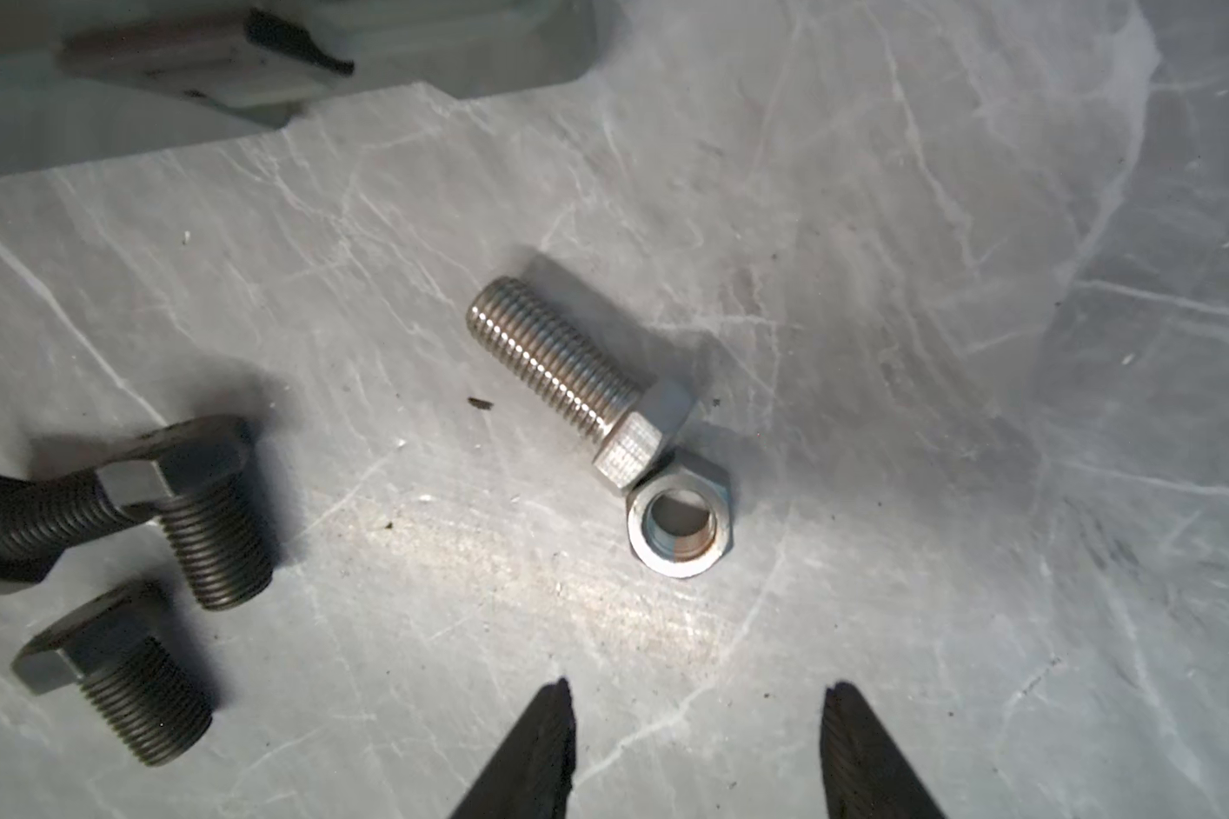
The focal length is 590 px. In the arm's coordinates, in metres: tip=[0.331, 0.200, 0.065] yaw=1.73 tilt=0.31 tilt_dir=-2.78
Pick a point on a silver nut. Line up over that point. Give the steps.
Silver nut: pixel (683, 499)
Going straight down, the gripper lands at: (701, 583)
Offset right in the picture ~ -0.005 m
Offset up in the picture ~ 0.015 m
Picture right, in the arm's axes = (cos(yaw), sin(yaw)) = (cos(1.73), sin(1.73)) = (-0.159, 0.987)
Picture up, in the arm's axes = (-sin(yaw), cos(yaw)) = (-0.987, -0.159)
Move = offset right * picture right + offset up * picture up = -0.005 * (-0.159, 0.987) + 0.015 * (-0.987, -0.159) = (-0.014, -0.007) m
New position = tip + move = (0.331, 0.200) + (-0.014, -0.007) = (0.317, 0.193) m
Distance to move = sqrt((-0.014)**2 + (-0.007)**2) = 0.016 m
Lined up already (within 0.02 m)? 0.016 < 0.02, so yes
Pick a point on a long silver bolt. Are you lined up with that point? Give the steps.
Long silver bolt: pixel (631, 420)
Going straight down, the gripper lands at: (701, 583)
Offset right in the picture ~ -0.013 m
Offset up in the picture ~ 0.039 m
Picture right, in the arm's axes = (cos(yaw), sin(yaw)) = (cos(1.73), sin(1.73)) = (-0.159, 0.987)
Picture up, in the arm's axes = (-sin(yaw), cos(yaw)) = (-0.987, -0.159)
Move = offset right * picture right + offset up * picture up = -0.013 * (-0.159, 0.987) + 0.039 * (-0.987, -0.159) = (-0.036, -0.019) m
New position = tip + move = (0.331, 0.200) + (-0.036, -0.019) = (0.295, 0.181) m
Distance to move = sqrt((-0.036)**2 + (-0.019)**2) = 0.041 m
Lined up (within 0.02 m)? 0.041 >= 0.02, so no
